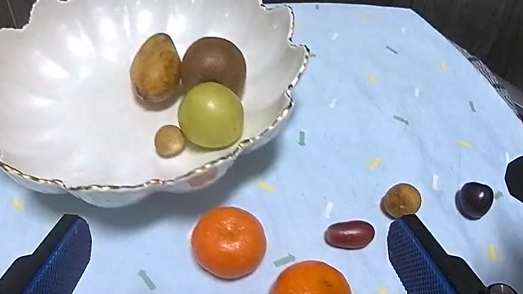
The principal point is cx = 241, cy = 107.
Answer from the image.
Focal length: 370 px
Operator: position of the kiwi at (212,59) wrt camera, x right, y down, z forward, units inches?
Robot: (-0.8, -1.7, 11.3)
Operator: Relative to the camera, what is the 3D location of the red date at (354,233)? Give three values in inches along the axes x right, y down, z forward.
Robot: (3.0, 3.1, 8.8)
